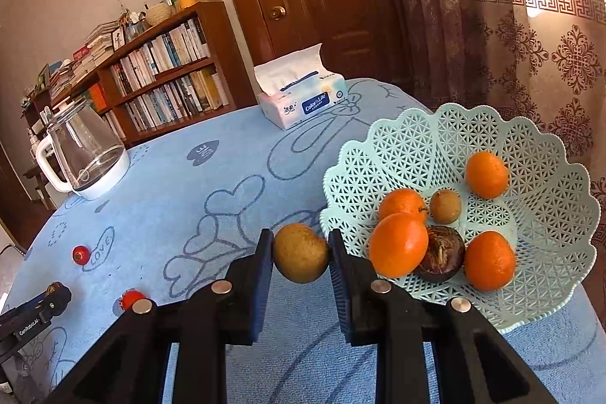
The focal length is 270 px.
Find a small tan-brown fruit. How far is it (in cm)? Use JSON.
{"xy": [300, 253], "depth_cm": 10.7}
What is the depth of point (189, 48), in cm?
111.3
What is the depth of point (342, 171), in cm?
21.3
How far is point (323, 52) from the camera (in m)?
1.20
